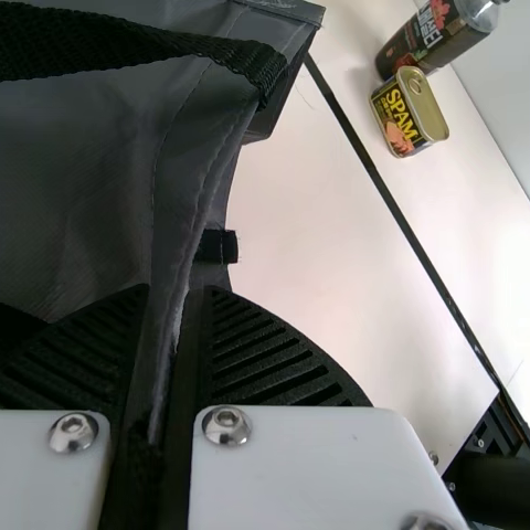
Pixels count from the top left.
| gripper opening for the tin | 6.5cm |
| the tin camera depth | 46.1cm |
